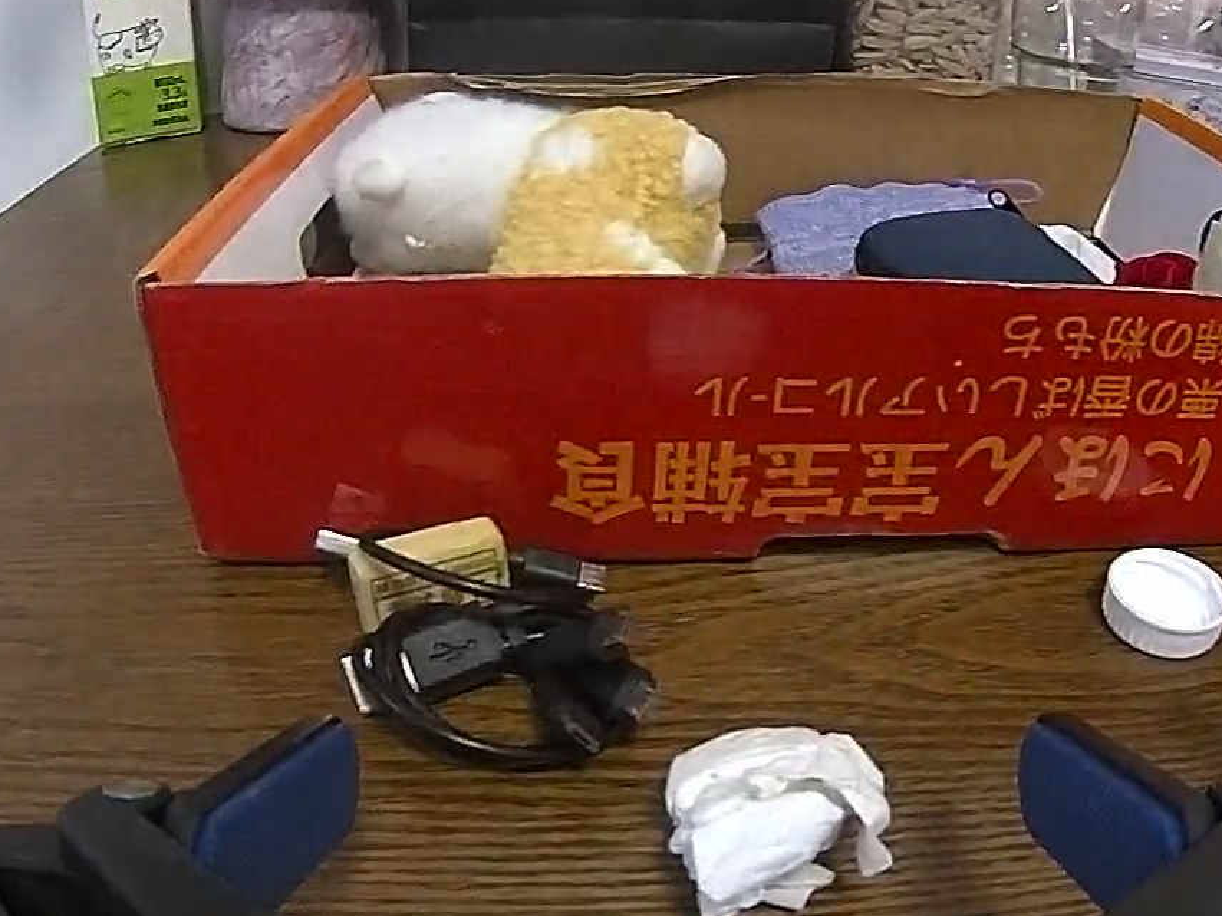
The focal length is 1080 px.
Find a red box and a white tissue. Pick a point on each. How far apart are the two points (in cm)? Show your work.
Red box: pixel (608, 415), depth ≈ 21.9 cm
White tissue: pixel (758, 804), depth ≈ 15.7 cm
Difference in the image plane ≈ 6.7 cm
Depth difference = 21.9 − 15.7 = 6.2 cm
Distance = √(difference in the image plane² + depth difference²) = √(6.7² + 6.2²) = 9.1 cm
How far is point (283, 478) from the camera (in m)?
0.223
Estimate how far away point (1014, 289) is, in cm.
20.9
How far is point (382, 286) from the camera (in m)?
0.201
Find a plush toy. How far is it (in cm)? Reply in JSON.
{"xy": [448, 183], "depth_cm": 29.6}
